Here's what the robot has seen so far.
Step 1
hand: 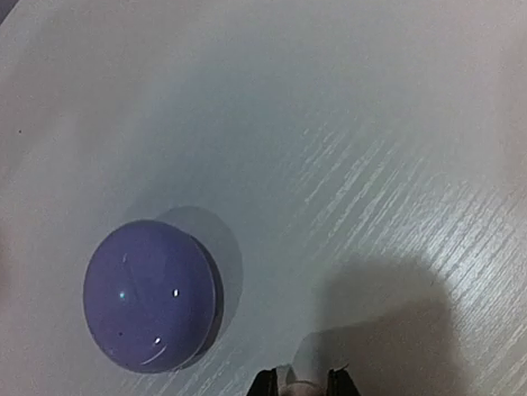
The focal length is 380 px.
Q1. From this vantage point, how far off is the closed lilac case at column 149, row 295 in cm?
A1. 10.7 cm

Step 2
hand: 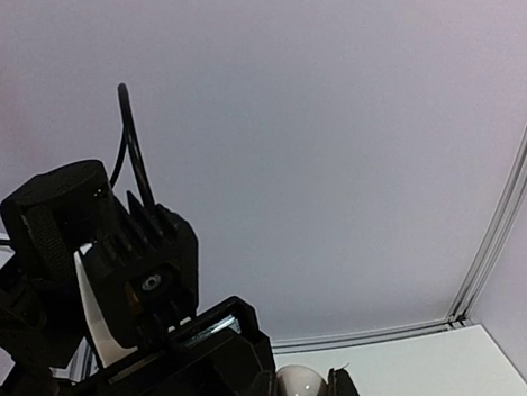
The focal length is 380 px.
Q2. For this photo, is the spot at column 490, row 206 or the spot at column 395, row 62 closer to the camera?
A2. The spot at column 395, row 62

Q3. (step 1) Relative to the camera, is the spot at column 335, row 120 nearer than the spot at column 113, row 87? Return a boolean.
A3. True

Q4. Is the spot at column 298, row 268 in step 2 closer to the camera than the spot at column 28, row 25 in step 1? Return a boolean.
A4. False

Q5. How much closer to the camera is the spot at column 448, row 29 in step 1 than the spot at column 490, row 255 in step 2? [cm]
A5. 55.1 cm

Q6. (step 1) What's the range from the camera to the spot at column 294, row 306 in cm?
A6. 10.9 cm

